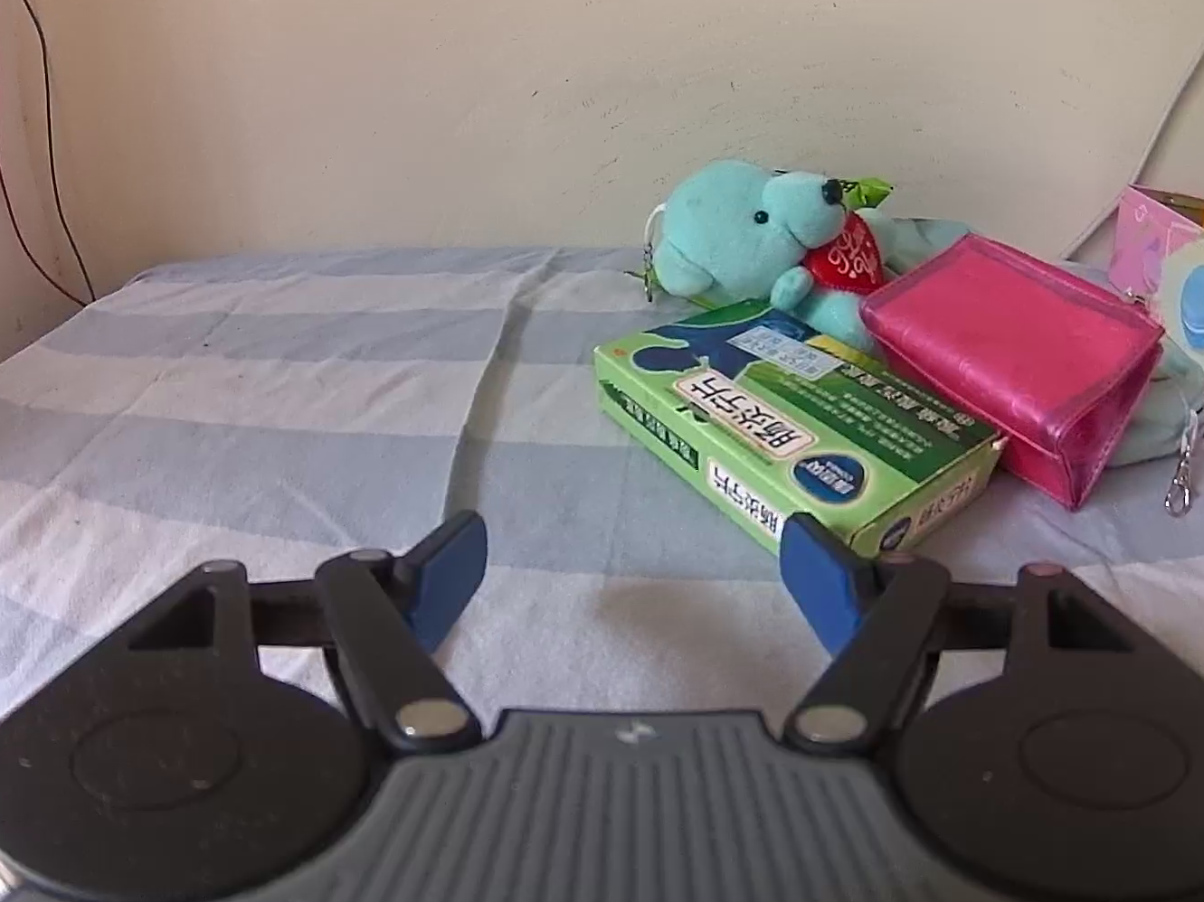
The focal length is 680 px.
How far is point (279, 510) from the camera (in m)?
0.214
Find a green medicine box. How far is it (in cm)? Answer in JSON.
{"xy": [775, 419], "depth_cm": 20.4}
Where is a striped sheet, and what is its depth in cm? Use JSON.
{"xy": [273, 411], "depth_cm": 27.3}
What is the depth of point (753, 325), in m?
0.261
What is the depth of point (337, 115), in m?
0.432
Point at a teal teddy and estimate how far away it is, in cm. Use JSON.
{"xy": [740, 228], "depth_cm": 27.8}
